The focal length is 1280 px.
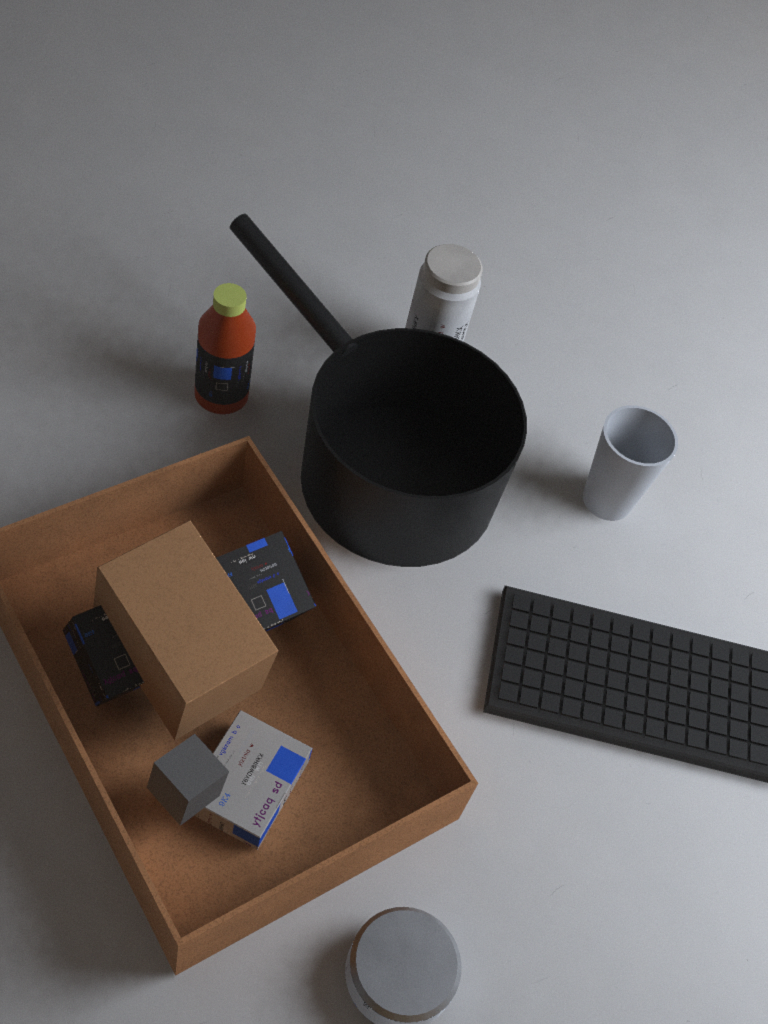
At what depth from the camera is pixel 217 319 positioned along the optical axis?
3.864ft

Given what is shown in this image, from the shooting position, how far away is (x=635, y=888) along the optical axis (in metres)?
1.052

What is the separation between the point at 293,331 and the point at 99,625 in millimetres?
454

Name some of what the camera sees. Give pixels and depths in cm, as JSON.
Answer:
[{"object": "box", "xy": [254, 778], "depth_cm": 102.2}]

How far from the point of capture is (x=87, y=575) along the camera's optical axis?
1135 mm

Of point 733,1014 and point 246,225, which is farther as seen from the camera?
point 246,225

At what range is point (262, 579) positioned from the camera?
1071 millimetres

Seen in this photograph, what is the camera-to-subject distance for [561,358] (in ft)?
4.548

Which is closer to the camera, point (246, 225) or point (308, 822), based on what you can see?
point (308, 822)

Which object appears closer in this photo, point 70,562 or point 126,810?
point 126,810

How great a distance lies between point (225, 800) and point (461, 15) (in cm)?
117.4

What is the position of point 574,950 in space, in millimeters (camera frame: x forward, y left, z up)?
(1014, -151, -349)

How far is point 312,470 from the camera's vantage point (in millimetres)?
1172

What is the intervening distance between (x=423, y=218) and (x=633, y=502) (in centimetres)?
45.3

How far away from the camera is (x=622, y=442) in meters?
1.252

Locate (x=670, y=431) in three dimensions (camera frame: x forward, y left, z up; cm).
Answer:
(121.0, -27.2, 7.6)

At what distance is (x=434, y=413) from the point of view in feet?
4.266

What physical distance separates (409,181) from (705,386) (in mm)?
427
